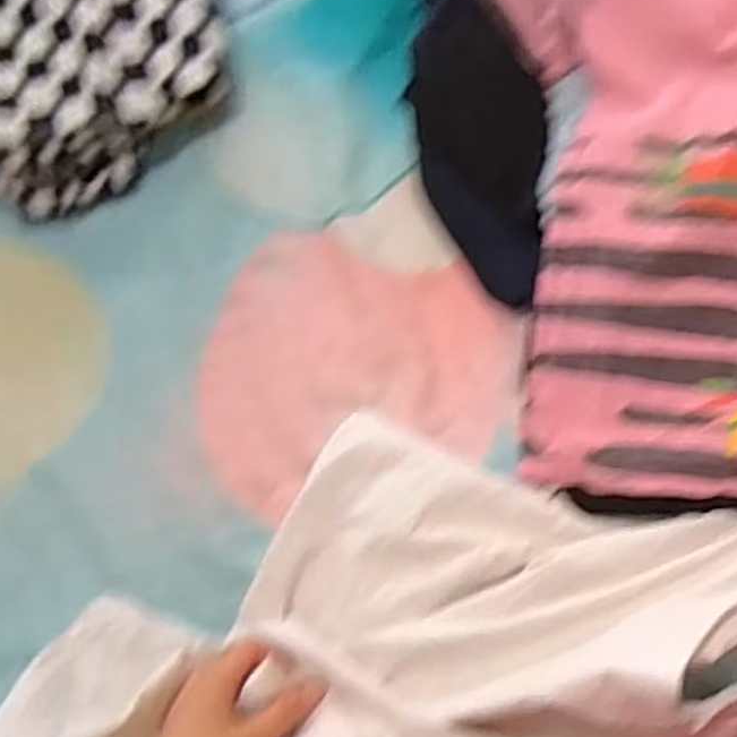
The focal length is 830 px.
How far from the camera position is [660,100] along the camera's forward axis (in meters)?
0.487

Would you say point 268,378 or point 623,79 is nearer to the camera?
point 623,79

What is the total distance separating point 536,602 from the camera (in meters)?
0.450

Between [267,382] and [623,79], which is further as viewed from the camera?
[267,382]

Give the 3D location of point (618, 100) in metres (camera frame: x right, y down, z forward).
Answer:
(0.150, -0.155, 0.503)

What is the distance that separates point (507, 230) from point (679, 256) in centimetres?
12.9

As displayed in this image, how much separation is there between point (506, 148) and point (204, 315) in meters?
0.224

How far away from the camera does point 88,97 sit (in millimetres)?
632

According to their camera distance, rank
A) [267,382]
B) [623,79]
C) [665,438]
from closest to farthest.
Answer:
[665,438]
[623,79]
[267,382]

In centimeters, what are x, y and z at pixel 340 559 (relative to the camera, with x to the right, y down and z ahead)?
(-1.5, 11.7, 50.6)

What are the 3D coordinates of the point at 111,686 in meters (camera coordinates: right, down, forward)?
(-0.151, 0.195, 0.526)

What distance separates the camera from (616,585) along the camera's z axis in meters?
0.440

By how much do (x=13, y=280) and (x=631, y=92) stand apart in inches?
16.66

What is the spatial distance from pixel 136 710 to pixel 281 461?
170 mm

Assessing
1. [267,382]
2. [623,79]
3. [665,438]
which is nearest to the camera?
[665,438]

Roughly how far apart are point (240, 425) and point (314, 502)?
0.262ft

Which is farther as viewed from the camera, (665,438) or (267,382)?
(267,382)

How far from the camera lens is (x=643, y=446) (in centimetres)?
44.9

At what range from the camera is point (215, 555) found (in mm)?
556

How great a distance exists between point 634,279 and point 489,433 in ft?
0.438

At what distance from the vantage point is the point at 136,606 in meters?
0.544

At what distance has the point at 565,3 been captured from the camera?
539 mm

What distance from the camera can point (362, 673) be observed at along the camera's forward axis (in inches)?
18.63
